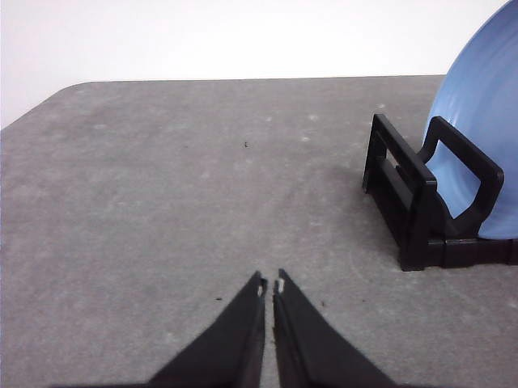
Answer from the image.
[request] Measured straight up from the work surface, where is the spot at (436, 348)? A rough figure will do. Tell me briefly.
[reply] The spot at (436, 348) is 0 centimetres above the work surface.
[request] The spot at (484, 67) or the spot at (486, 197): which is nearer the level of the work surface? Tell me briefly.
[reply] Of the spot at (484, 67) and the spot at (486, 197), the spot at (486, 197) is lower.
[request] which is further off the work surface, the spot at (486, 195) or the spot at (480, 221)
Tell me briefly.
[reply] The one that's higher is the spot at (486, 195).
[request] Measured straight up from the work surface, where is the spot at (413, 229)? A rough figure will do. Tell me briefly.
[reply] The spot at (413, 229) is 4 centimetres above the work surface.
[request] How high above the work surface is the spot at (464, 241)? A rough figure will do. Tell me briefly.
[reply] The spot at (464, 241) is 2 centimetres above the work surface.
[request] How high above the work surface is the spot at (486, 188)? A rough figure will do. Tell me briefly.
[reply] Relative to the work surface, the height of the spot at (486, 188) is 6 centimetres.
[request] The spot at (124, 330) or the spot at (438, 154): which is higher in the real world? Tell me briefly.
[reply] The one that's higher is the spot at (438, 154).
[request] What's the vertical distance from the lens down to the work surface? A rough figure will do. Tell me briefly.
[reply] The lens's height over the work surface is 21 centimetres.
